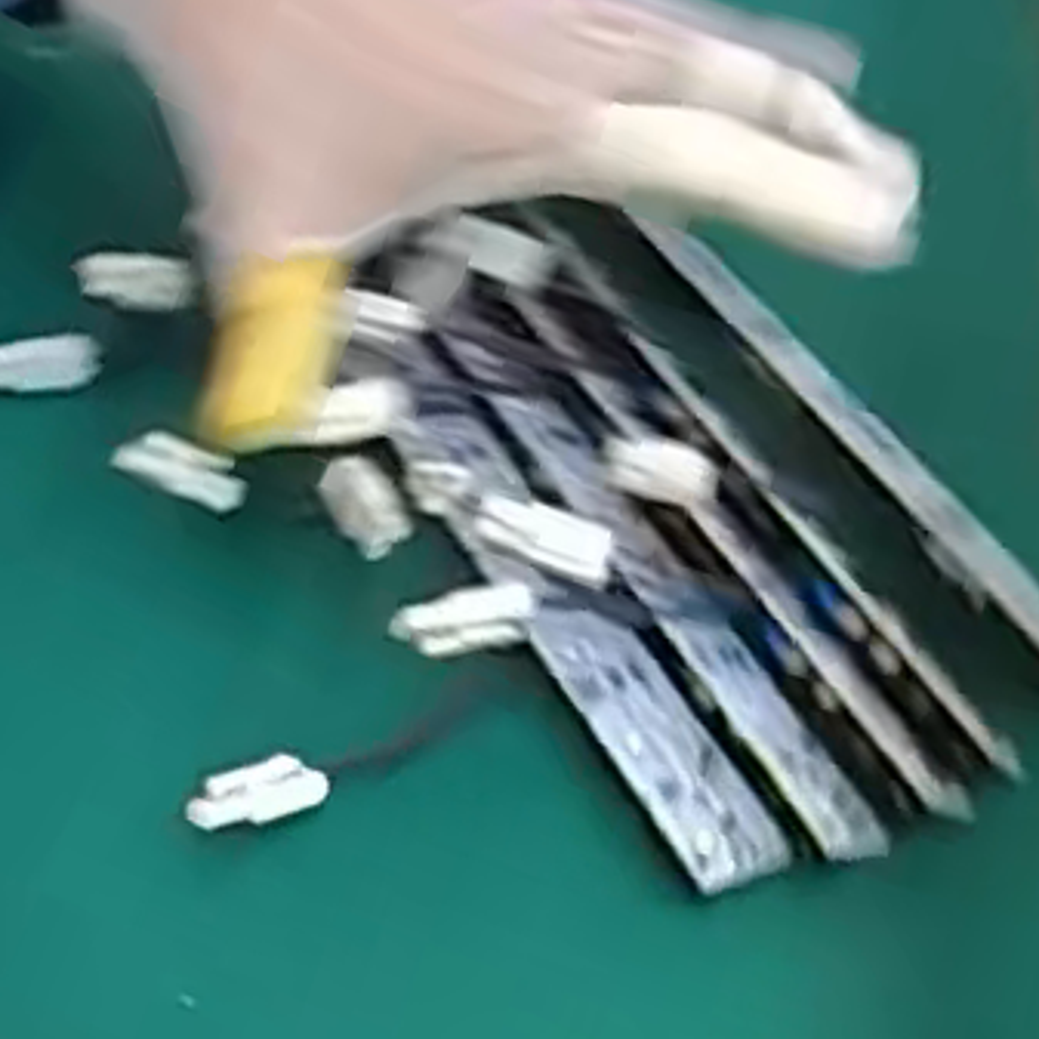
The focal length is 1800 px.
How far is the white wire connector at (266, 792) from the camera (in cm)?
34.8
